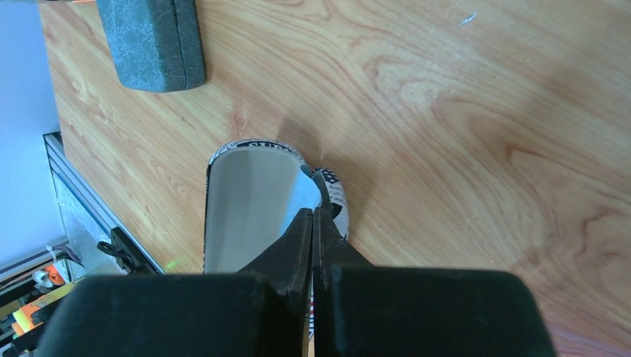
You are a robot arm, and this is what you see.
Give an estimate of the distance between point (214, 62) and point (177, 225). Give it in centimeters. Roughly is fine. Going straight from point (214, 62) to point (177, 225) covers 20 centimetres.
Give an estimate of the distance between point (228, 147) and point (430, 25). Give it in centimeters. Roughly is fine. Going straight from point (228, 147) to point (430, 25) covers 12 centimetres.
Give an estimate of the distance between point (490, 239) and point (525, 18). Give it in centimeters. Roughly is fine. Going straight from point (490, 239) to point (525, 18) covers 10 centimetres.
